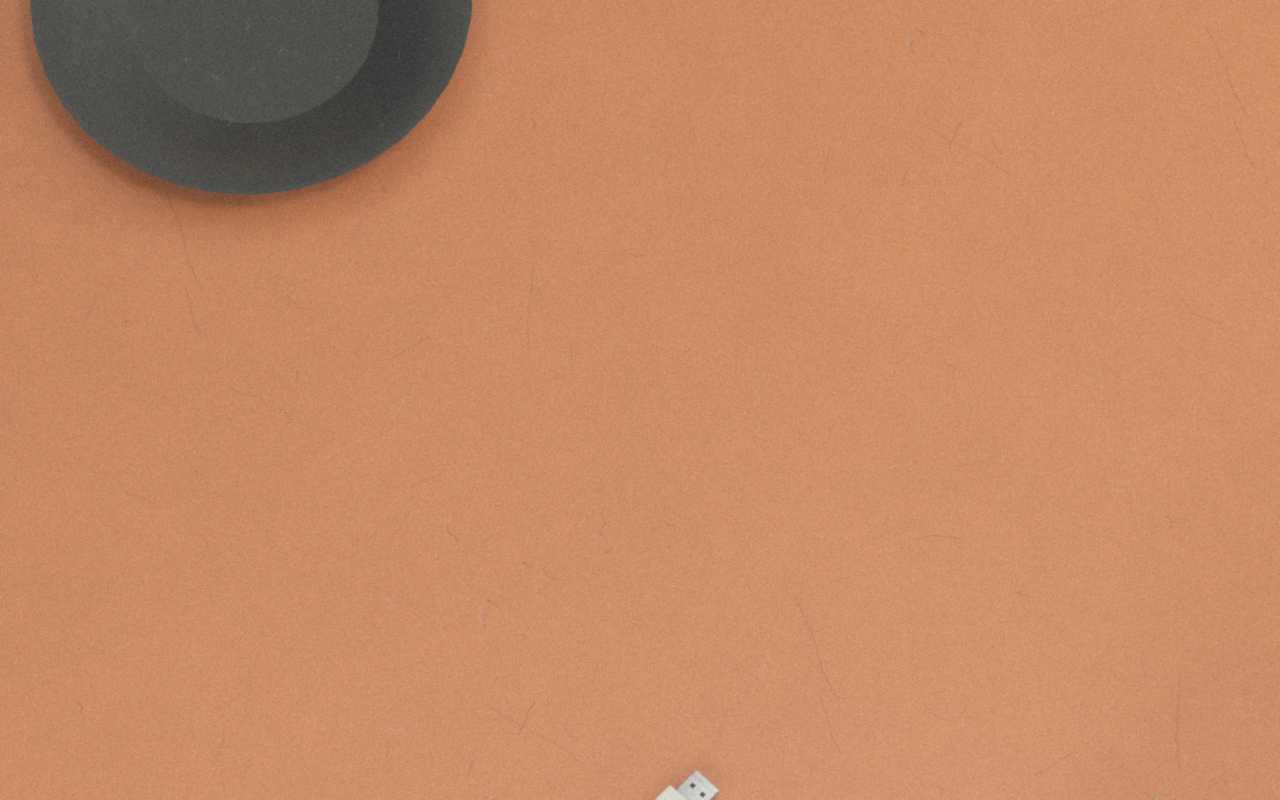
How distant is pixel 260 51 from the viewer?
6.081 ft

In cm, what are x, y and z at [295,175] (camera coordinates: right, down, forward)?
(-13.8, -9.0, 181.8)

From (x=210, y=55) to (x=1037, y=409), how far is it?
14.39 inches

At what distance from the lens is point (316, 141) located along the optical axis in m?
1.830

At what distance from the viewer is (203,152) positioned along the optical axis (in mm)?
1826

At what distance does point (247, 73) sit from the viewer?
6.068ft

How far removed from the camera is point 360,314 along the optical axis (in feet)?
5.948

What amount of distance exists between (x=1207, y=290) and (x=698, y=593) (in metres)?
0.243

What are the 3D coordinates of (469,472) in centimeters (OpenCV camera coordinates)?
(-6.7, 2.8, 178.7)

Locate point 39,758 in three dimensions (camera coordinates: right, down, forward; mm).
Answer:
(-229, 137, 1739)

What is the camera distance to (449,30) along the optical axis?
6.051 feet

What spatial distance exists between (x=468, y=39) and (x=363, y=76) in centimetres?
4.7

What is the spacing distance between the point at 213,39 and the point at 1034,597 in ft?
1.330

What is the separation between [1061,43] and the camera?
6.118 ft

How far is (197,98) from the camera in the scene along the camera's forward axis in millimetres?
1845

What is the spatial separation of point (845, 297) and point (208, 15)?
0.939 feet

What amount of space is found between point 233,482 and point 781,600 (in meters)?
0.220

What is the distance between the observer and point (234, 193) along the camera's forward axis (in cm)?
181.2
